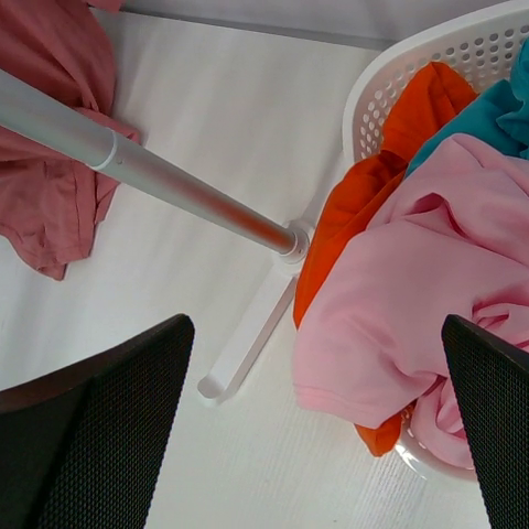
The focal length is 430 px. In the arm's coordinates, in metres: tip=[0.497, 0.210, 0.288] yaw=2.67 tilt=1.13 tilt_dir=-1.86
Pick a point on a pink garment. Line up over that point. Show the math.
Pink garment: at (472, 277)
Where the gripper would land: (400, 334)
Gap right in the picture ≈ 0.047 m
Gap up in the picture ≈ 0.029 m
Picture right, in the arm's axes = (cos(yaw), sin(yaw)) = (cos(2.67), sin(2.67)) = (-0.891, 0.454)
Picture up, in the arm's axes = (-sin(yaw), cos(yaw)) = (-0.454, -0.891)
Move = gap right * picture right + gap up * picture up = 0.047 * (-0.891, 0.454) + 0.029 * (-0.454, -0.891) = (-0.055, -0.005) m
Goal = tip + move = (0.497, 0.210) + (-0.055, -0.005) = (0.442, 0.205) m
Length of the move = sqrt((-0.055)^2 + (-0.005)^2) = 0.055 m
Lined up already (within 0.02 m)? 0.055 >= 0.02, so no
